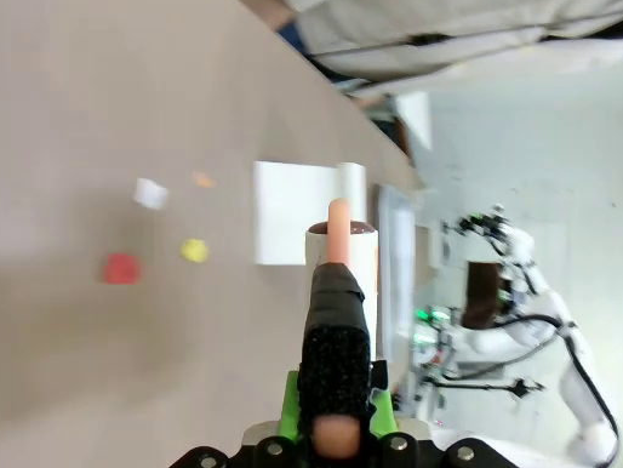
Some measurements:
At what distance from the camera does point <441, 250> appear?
3.060 metres
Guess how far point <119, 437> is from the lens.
0.251 metres
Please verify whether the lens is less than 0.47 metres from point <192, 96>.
yes
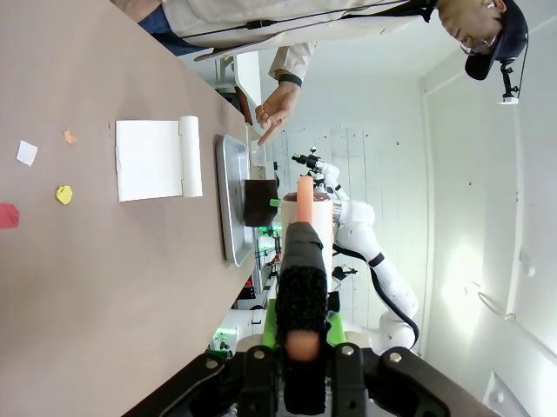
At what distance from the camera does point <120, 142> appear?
0.352 metres
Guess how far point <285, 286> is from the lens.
0.102 metres
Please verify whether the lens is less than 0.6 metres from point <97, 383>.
yes
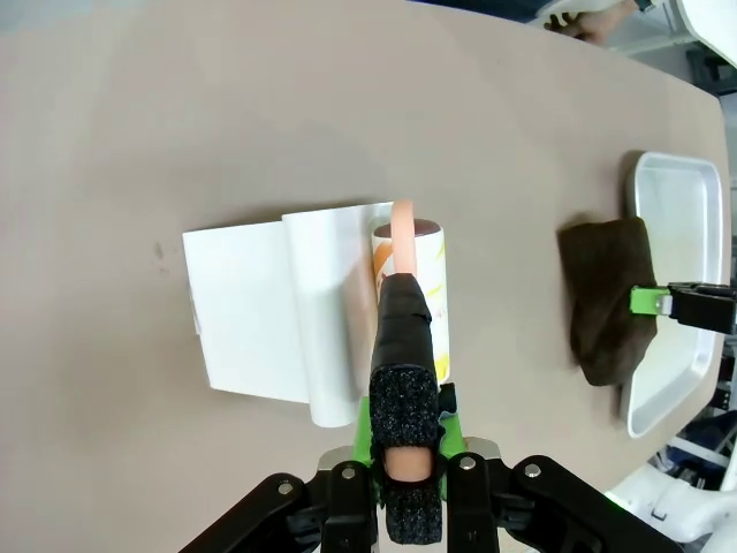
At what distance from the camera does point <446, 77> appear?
0.297 metres
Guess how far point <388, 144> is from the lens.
0.286 metres
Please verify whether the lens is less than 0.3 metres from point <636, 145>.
no
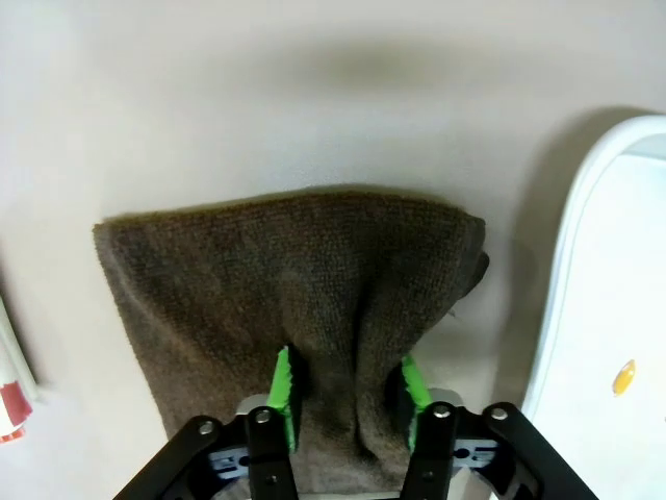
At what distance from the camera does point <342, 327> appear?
0.141 metres
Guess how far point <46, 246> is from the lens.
0.154 metres
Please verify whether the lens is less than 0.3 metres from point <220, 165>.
yes
